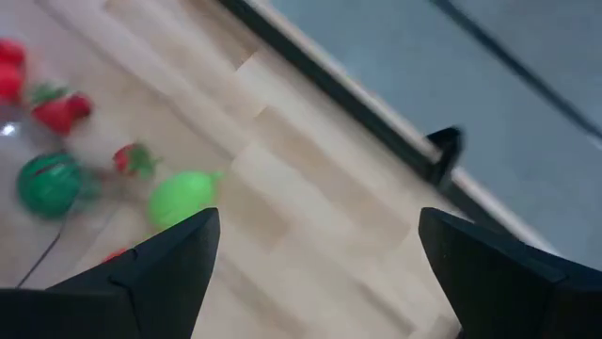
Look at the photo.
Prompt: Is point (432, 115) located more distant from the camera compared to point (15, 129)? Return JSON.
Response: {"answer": true}

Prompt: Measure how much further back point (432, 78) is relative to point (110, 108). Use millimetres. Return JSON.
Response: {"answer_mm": 1036}

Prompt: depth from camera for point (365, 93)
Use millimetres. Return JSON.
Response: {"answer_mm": 365}

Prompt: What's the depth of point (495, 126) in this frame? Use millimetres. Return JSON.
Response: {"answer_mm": 1380}

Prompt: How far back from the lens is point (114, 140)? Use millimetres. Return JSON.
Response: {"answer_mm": 326}

